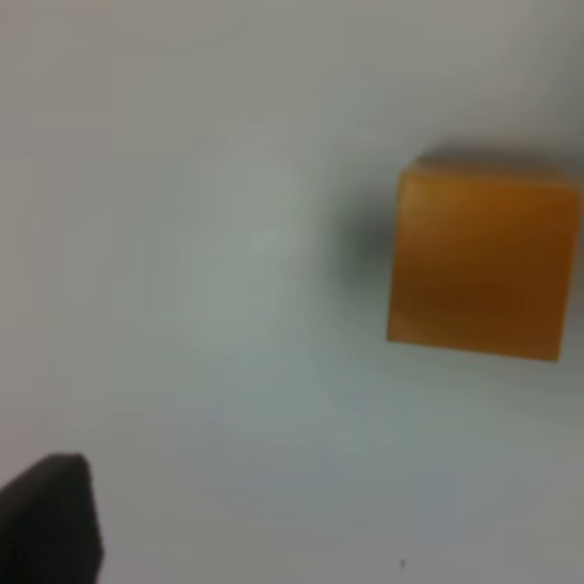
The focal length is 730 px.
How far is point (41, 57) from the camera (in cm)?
21.4
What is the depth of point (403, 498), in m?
0.222
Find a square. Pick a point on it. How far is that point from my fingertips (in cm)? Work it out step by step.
Where the fingertips would meet: at (370, 484), depth ≈ 12.0 cm
Square: at (486, 237), depth ≈ 16.6 cm
Ahead = object depth - fingertip depth = 16.6 - 12.0 = 4.6 cm
Right of the fingertips ≈ 2.8 cm
Down from the fingertips ≈ -4.4 cm
Total distance = √(ahead² + right² + down²) = √(4.6² + 2.8² + (-4.4)²) = 7.0 cm
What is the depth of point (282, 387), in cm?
22.2
